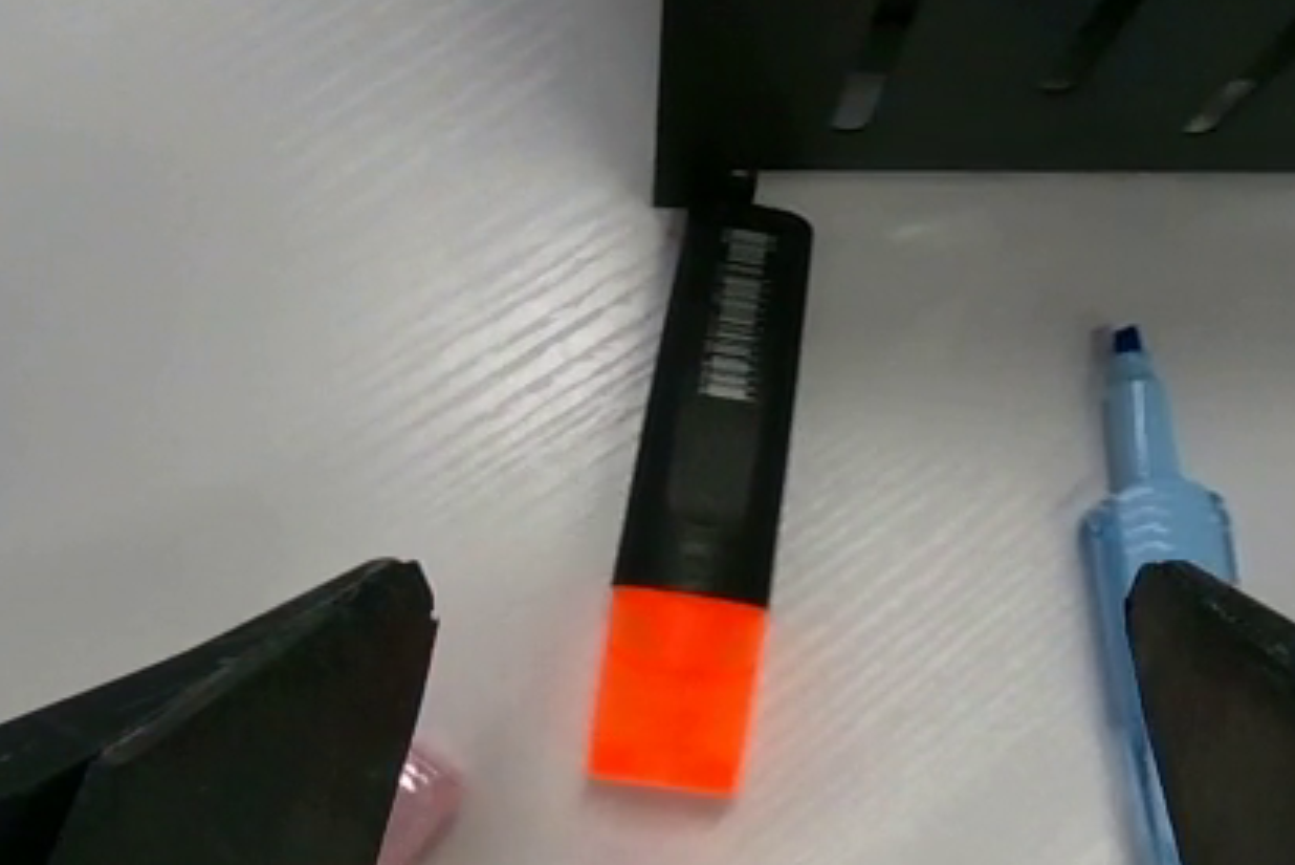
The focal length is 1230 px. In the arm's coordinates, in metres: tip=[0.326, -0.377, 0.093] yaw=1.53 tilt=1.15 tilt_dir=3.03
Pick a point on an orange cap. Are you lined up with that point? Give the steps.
Orange cap: at (677, 684)
Spot straight below the gripper: (734, 635)
Gap right in the image ~ -0.009 m
Gap up in the image ~ -0.007 m
Image right, in the arm's axes = (cos(yaw), sin(yaw)) = (cos(1.53), sin(1.53)) = (0.041, 0.999)
Image up, in the arm's axes = (-sin(yaw), cos(yaw)) = (-0.999, 0.041)
Move = gap right * image right + gap up * image up = -0.009 * (0.041, 0.999) + (-0.007) * (-0.999, 0.041) = (0.007, -0.009) m
New position = tip + move = (0.326, -0.377) + (0.007, -0.009) = (0.333, -0.386) m
Distance to move = sqrt(0.007**2 + (-0.009)**2) = 0.011 m
Lined up (within 0.02 m)? 0.011 < 0.02, so yes
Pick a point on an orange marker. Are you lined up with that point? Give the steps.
Orange marker: at (693, 583)
Spot straight below the gripper: (734, 635)
Gap right in the image ~ -0.006 m
Gap up in the image ~ 0.009 m
Image right, in the arm's axes = (cos(yaw), sin(yaw)) = (cos(1.53), sin(1.53)) = (0.041, 0.999)
Image up, in the arm's axes = (-sin(yaw), cos(yaw)) = (-0.999, 0.041)
Move = gap right * image right + gap up * image up = -0.006 * (0.041, 0.999) + 0.009 * (-0.999, 0.041) = (-0.009, -0.006) m
New position = tip + move = (0.326, -0.377) + (-0.009, -0.006) = (0.317, -0.383) m
Distance to move = sqrt((-0.009)**2 + (-0.006)**2) = 0.011 m
Lined up (within 0.02 m)? 0.011 < 0.02, so yes
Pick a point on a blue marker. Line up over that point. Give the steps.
Blue marker: at (1161, 514)
Spot straight below the gripper: (734, 635)
Gap right in the image ~ 0.079 m
Gap up in the image ~ 0.024 m
Image right, in the arm's axes = (cos(yaw), sin(yaw)) = (cos(1.53), sin(1.53)) = (0.041, 0.999)
Image up, in the arm's axes = (-sin(yaw), cos(yaw)) = (-0.999, 0.041)
Move = gap right * image right + gap up * image up = 0.079 * (0.041, 0.999) + 0.024 * (-0.999, 0.041) = (-0.021, 0.080) m
New position = tip + move = (0.326, -0.377) + (-0.021, 0.080) = (0.305, -0.297) m
Distance to move = sqrt((-0.021)**2 + 0.080**2) = 0.083 m
Already lined up (within 0.02 m)? 0.083 >= 0.02, so no
